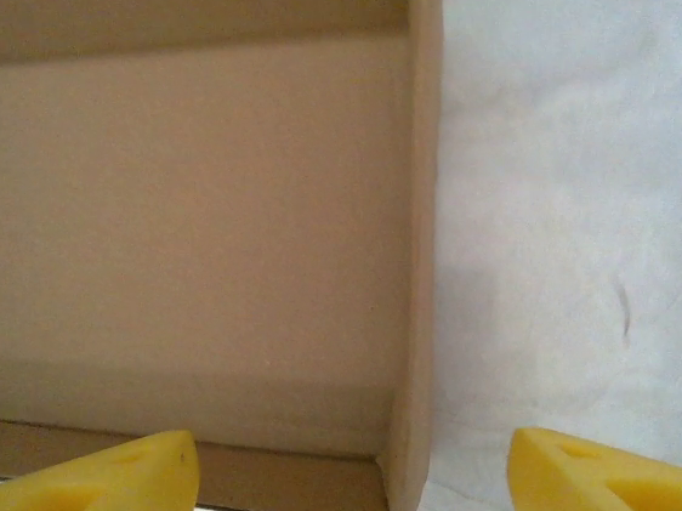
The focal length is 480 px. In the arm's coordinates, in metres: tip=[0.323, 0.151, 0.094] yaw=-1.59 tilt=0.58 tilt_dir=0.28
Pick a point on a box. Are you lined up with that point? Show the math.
Box: pixel (199, 158)
Spot straight below the gripper: (394, 392)
Error right in the image: about -0.077 m
Error up in the image: about 0.094 m
Image right, in the arm's axes = (cos(yaw), sin(yaw)) = (cos(-1.59), sin(-1.59)) = (-0.019, -1.000)
Image up, in the arm's axes = (-sin(yaw), cos(yaw)) = (1.000, -0.019)
Move = error right * image right + error up * image up = -0.077 * (-0.019, -1.000) + 0.094 * (1.000, -0.019) = (0.095, 0.075) m
Target = tip + move = (0.323, 0.151) + (0.095, 0.075) = (0.418, 0.226) m
Distance to move = sqrt(0.095^2 + 0.075^2) = 0.121 m
Lined up (within 0.02 m)? 0.121 >= 0.02, so no
